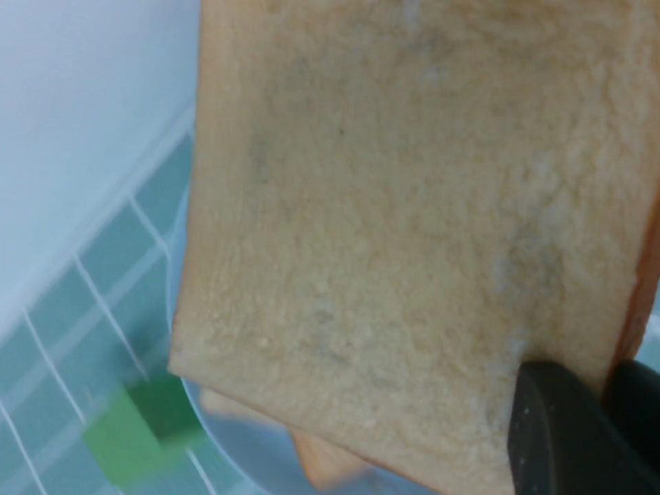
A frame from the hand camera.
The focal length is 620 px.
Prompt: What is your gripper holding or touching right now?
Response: A tan, toast-like slice

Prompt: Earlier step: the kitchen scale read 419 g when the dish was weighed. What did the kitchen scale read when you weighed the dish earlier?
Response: The scale read 419 g.

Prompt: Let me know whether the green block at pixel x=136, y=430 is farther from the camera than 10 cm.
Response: yes

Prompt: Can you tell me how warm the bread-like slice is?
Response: No, I can't tell its temperature from a photo.

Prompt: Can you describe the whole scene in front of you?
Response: A large, flat, tan piece that looks like a slice of toast fills much of the view, with dark gripper fingers at its lower right edge. Behind it is a light blue round dish with a few tan and brown pieces in it, next to a green block. They rest on a teal surface with a pale grid of lines, and a plain pale area is at the upper left.

